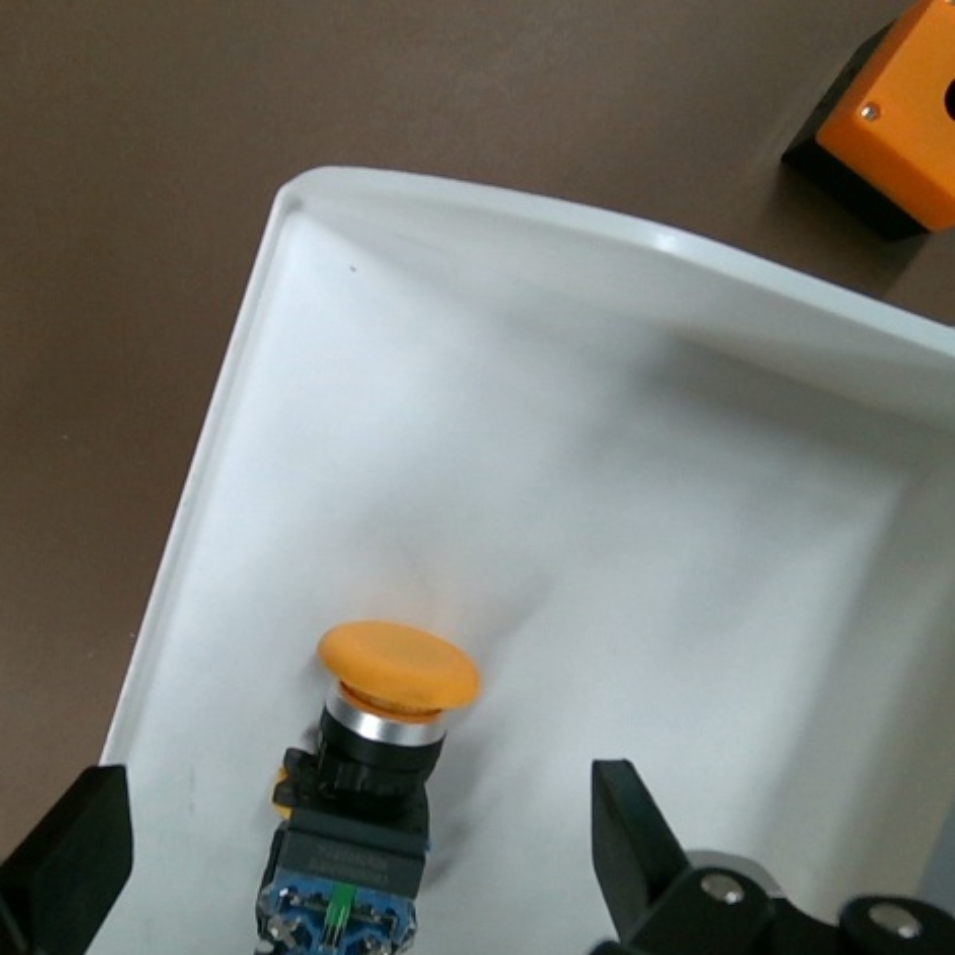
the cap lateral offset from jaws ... Right by 8 mm.
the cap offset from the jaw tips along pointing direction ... 7 mm.
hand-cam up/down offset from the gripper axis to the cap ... Up by 21 mm.
